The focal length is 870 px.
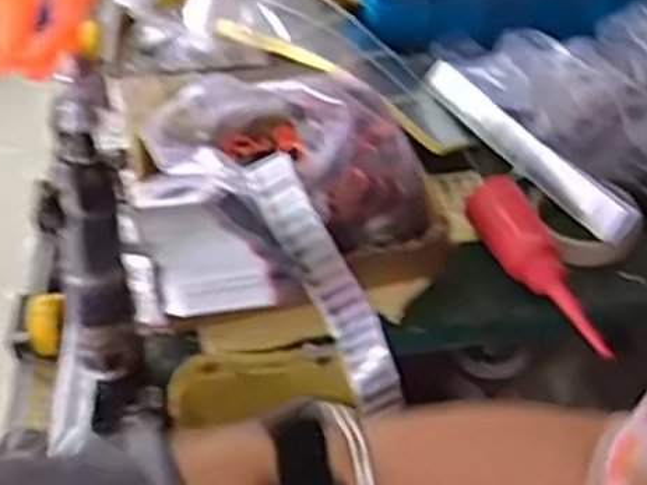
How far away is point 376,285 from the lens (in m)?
0.647

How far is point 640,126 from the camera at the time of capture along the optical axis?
2.494 ft

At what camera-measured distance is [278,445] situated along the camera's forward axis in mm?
354

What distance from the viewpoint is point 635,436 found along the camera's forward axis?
1.071 ft

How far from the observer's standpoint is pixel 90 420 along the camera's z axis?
1.945 ft

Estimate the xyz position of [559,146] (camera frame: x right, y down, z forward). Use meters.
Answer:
(0.199, -0.081, 0.719)

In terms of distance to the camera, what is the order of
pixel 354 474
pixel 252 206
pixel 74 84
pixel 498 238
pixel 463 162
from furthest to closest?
pixel 463 162 > pixel 498 238 > pixel 252 206 > pixel 74 84 > pixel 354 474

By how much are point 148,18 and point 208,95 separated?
0.198 metres

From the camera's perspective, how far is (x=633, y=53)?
797 mm

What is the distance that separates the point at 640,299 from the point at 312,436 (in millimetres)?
401

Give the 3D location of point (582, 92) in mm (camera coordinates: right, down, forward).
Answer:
(218, -126, 716)

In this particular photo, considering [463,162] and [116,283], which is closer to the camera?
[116,283]

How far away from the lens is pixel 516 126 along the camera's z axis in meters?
0.728

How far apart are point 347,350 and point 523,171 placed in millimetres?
240

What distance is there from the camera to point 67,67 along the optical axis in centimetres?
52.8

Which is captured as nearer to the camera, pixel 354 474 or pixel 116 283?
pixel 354 474

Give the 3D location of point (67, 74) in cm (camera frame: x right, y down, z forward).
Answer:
(-15.3, -10.1, 53.0)

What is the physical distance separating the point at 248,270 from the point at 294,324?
0.073 m

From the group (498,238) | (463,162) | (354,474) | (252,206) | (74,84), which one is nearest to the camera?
(354,474)

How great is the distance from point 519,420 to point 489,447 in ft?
0.057

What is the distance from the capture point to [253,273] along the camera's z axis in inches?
22.19

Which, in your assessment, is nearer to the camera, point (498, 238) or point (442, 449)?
point (442, 449)

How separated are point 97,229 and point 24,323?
169mm
